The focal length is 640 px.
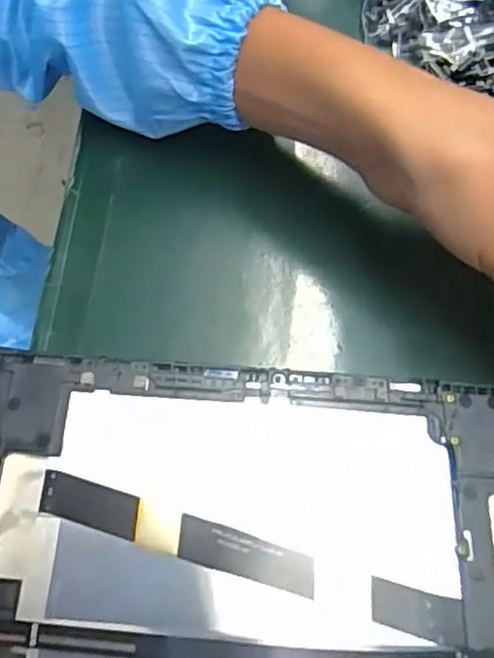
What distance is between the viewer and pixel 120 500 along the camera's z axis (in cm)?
23.7

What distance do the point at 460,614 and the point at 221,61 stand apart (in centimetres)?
21.0

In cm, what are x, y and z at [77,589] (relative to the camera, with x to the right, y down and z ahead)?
(-5.5, 8.1, 22.7)

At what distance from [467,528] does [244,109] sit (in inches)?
6.93

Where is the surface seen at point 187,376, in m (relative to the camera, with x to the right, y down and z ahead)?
(-0.023, 0.016, 0.249)

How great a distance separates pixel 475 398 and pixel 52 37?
22.2cm

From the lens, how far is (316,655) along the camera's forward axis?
0.716 ft

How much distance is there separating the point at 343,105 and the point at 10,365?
158 millimetres

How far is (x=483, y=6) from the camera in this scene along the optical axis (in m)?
0.315

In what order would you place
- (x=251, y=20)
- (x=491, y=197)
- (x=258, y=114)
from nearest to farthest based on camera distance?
(x=491, y=197)
(x=251, y=20)
(x=258, y=114)

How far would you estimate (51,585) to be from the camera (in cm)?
22.6

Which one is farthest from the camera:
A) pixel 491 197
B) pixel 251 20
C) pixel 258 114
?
pixel 258 114

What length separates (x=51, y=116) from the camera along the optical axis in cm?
111.8

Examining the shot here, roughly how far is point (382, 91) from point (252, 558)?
0.540 feet

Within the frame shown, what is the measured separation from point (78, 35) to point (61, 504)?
18.6 cm

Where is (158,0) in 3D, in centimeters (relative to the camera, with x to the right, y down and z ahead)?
(-3.5, -12.9, 23.1)

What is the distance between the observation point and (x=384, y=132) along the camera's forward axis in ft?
0.705

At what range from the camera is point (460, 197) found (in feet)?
0.703

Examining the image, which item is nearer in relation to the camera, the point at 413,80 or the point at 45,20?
the point at 413,80

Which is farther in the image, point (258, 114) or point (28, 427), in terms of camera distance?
point (258, 114)

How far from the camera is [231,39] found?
0.780 ft

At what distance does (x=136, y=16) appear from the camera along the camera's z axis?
0.237 meters
